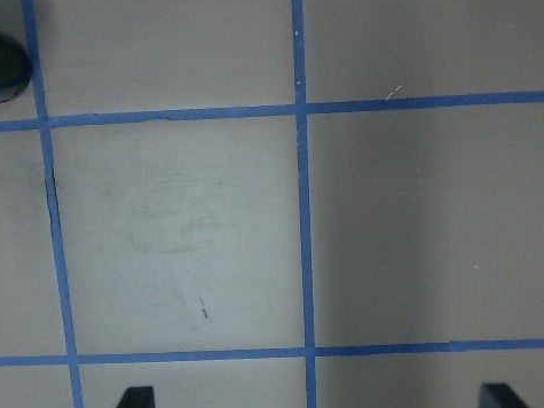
### What depth does the camera see pixel (56, 187) at? Round it. Reply in plain English.
I'd estimate 0.51 m.

### what's the real distance pixel (141, 256) to pixel (138, 174)
Round it. Reply in plain English.
It's about 0.08 m.

### Judging from the image, how far is pixel (62, 114) from pixel (444, 181)? Round it. Reply in plain English.
Just about 0.36 m.

### quick q: pixel (444, 181) under 0.4 m from the cam?
Nope.

